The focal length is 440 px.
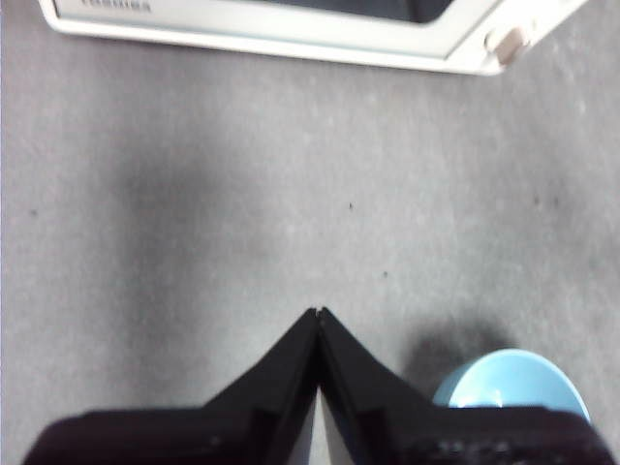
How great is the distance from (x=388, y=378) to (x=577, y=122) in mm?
487

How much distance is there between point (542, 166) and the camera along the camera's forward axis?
1.431 feet

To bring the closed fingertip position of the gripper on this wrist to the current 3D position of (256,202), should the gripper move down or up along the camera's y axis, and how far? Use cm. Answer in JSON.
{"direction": "up", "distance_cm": 5.2}

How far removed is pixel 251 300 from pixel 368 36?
0.220 meters

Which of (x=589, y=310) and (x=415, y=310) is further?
(x=589, y=310)

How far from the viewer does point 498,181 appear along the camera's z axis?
1.354 feet

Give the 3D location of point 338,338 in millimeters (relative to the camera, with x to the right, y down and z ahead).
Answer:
(5, 26, 108)

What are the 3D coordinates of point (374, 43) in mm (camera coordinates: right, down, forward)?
(45, -151, 350)

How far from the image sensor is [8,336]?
10.12 inches

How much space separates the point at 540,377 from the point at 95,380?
29.3cm

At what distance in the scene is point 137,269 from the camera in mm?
290

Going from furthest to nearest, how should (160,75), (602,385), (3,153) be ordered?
1. (602,385)
2. (160,75)
3. (3,153)

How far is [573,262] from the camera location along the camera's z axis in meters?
0.413

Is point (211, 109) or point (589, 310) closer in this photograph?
point (211, 109)

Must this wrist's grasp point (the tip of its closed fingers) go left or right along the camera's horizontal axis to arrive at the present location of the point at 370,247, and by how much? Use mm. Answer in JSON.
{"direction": "right", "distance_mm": 42}

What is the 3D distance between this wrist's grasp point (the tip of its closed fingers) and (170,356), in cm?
19.0

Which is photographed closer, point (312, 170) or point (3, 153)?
point (3, 153)

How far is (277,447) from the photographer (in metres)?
0.072

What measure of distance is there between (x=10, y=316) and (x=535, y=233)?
413 mm

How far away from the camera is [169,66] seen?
0.341 metres

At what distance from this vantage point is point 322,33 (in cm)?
33.2

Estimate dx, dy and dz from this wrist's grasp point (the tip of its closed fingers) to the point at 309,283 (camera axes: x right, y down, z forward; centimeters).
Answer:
(-0.7, 0.8, 20.2)

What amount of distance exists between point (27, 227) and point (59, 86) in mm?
104

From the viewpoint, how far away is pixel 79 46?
1.060ft

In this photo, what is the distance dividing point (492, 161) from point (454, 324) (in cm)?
16.4

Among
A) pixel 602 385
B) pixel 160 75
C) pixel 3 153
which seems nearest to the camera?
pixel 3 153

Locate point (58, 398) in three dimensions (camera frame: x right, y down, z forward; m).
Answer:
(-0.150, 0.096, 0.256)
